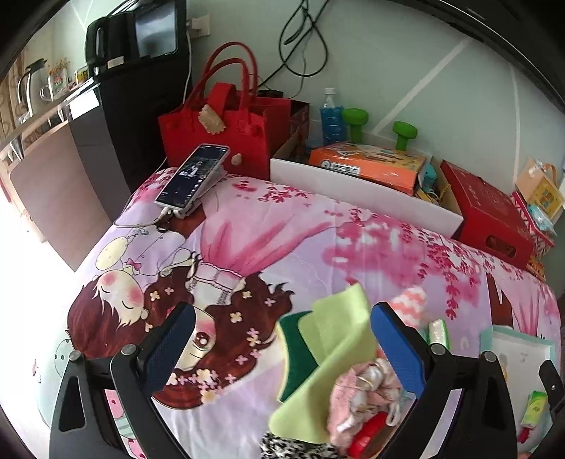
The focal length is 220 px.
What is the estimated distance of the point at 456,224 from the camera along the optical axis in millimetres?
332

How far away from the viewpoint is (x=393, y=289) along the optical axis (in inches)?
10.30

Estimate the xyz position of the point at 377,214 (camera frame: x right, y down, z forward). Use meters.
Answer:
(0.173, -0.052, 0.364)

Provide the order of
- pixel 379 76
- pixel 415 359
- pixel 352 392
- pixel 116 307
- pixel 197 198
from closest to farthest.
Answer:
1. pixel 415 359
2. pixel 352 392
3. pixel 116 307
4. pixel 197 198
5. pixel 379 76

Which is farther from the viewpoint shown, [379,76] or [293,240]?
[379,76]

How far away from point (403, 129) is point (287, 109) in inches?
12.59

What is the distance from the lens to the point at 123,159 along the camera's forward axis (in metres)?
0.40

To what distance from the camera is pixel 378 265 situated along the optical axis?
286 mm

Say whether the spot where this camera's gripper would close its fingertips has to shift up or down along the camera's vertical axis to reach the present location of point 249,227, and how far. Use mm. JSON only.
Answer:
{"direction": "up", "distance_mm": 58}

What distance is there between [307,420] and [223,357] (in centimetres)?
11.0

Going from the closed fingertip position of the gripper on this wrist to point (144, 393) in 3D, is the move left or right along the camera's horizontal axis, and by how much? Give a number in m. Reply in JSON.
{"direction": "left", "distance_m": 0.041}

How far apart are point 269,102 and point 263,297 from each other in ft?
1.32

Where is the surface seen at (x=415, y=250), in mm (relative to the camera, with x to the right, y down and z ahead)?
(219, 12, 308)

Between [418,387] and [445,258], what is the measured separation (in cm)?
34.0

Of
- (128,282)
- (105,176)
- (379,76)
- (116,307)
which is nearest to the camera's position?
(116,307)

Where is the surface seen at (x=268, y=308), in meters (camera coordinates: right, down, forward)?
(-0.015, 0.074, 0.242)

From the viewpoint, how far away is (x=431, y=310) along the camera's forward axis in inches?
9.43

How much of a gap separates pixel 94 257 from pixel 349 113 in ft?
2.11

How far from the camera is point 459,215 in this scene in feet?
1.05

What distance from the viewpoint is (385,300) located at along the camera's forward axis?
0.25 m

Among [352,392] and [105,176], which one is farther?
[105,176]

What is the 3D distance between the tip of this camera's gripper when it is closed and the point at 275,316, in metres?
0.12

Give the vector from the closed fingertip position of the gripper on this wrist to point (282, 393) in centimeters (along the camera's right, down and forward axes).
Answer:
(0.1, 9.6, 2.5)

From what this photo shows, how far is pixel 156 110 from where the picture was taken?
1.331 feet

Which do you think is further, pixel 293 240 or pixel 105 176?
pixel 105 176

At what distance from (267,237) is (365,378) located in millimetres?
225

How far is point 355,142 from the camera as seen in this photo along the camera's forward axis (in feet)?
1.79
